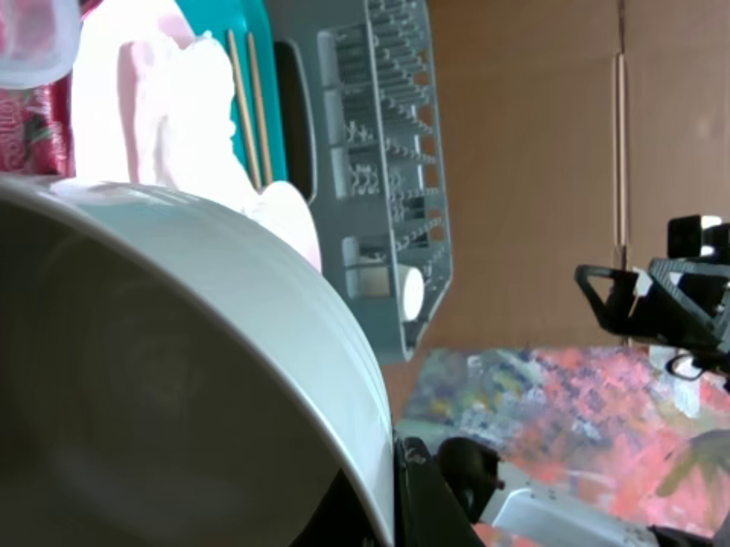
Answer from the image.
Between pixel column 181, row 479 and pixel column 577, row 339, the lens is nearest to pixel column 181, row 479.
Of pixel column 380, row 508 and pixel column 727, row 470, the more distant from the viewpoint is pixel column 727, row 470.
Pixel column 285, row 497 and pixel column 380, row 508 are 7.9 cm apart.
